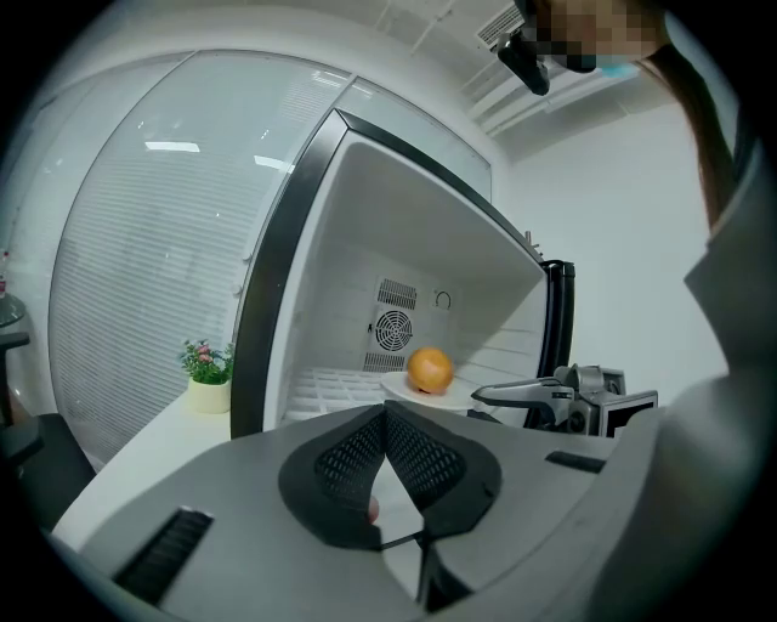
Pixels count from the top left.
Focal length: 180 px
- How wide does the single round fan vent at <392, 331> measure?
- 8.0 cm
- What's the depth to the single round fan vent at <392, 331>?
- 36.3 cm
